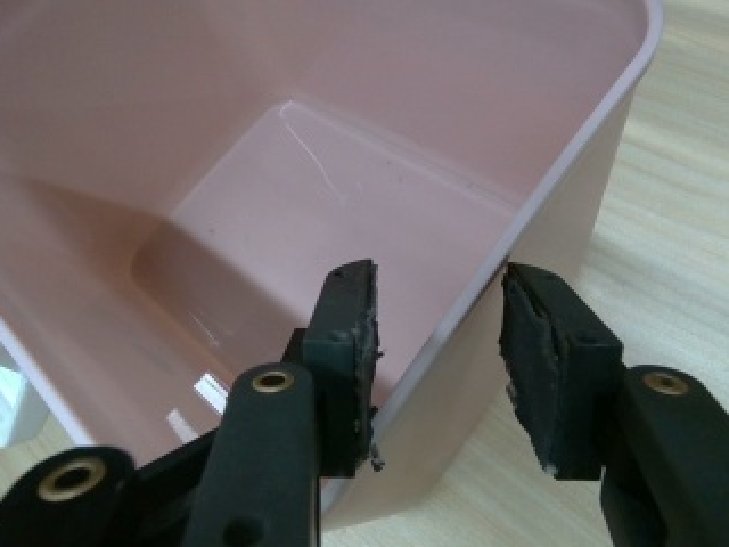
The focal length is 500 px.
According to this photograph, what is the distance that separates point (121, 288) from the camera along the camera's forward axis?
10.73 inches

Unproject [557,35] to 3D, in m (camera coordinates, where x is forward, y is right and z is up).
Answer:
(0.138, 0.055, 0.068)

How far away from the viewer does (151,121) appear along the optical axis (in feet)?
0.843

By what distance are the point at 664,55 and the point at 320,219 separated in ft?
0.657

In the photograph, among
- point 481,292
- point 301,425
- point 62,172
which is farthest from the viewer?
point 62,172

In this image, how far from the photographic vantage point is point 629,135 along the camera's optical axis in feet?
0.773

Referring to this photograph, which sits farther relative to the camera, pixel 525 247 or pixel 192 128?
pixel 192 128

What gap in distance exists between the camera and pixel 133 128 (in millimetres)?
252

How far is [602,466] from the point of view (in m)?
0.073

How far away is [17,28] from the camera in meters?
0.199

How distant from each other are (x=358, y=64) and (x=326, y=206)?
7.2cm

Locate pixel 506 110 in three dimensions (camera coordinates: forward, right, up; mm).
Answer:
(188, 55, 63)

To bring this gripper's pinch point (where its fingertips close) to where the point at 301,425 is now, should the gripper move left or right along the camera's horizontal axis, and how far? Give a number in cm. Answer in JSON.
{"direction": "left", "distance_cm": 2.4}

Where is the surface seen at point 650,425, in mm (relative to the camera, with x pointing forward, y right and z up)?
(59, 36, -19)

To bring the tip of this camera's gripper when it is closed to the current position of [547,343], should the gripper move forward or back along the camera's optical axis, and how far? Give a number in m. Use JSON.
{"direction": "back", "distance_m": 0.035}

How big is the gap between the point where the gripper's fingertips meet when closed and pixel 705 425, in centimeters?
6.0

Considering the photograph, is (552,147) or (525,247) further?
(552,147)

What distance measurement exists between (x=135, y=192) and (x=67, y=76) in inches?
2.61

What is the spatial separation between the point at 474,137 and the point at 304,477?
19.0 cm

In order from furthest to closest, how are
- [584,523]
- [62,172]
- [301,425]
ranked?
[62,172], [584,523], [301,425]

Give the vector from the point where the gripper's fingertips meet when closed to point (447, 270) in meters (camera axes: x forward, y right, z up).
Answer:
(0.120, 0.024, 0.010)

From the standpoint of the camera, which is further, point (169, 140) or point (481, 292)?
point (169, 140)

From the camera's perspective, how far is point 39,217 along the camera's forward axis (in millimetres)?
232

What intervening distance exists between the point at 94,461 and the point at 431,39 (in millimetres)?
178

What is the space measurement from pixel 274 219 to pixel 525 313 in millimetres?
205

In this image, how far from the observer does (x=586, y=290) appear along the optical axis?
0.210m

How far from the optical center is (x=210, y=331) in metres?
0.253
